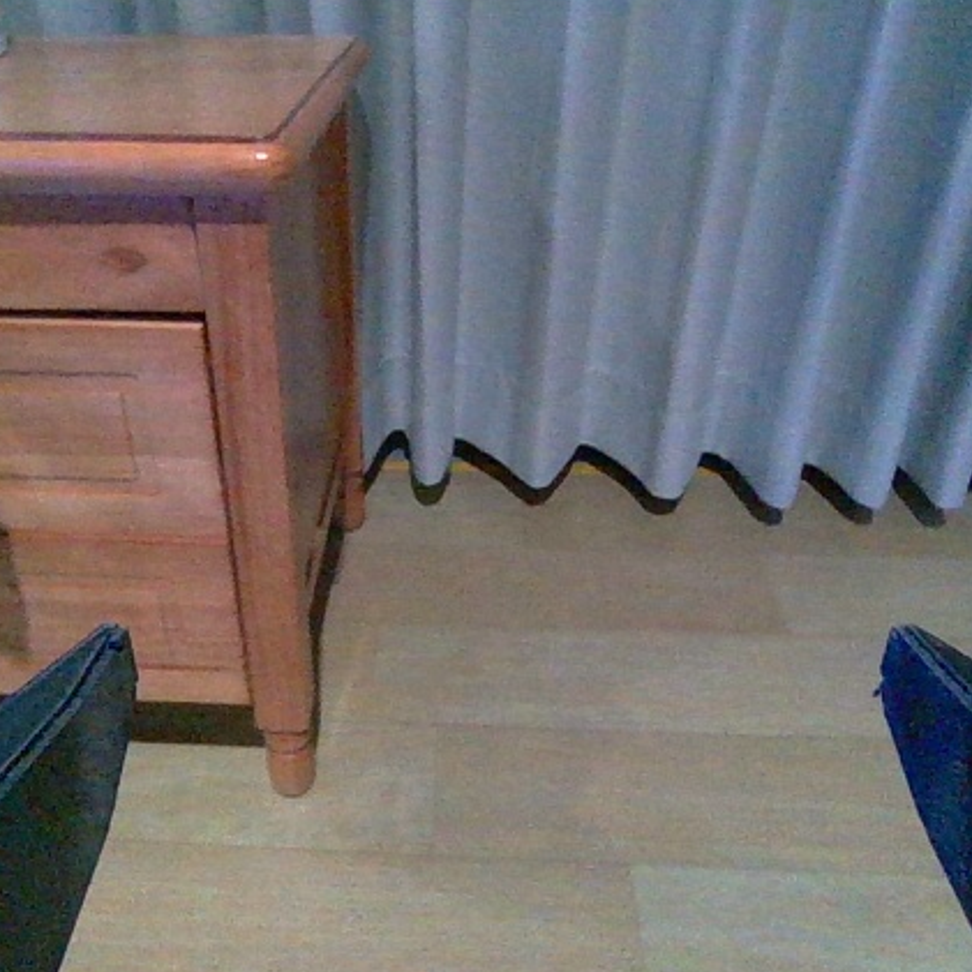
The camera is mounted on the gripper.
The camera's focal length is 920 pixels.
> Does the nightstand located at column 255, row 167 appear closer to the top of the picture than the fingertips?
yes
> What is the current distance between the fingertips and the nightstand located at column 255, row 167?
391 millimetres
